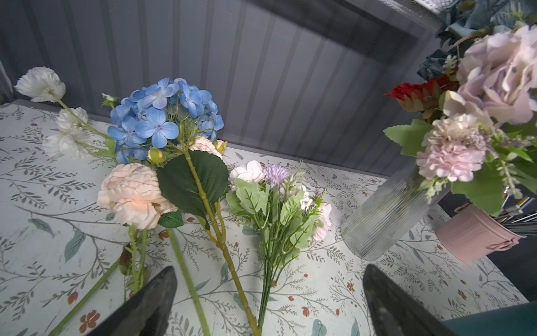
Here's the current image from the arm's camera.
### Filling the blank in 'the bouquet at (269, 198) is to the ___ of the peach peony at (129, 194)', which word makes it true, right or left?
Right

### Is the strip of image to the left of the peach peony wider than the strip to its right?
No

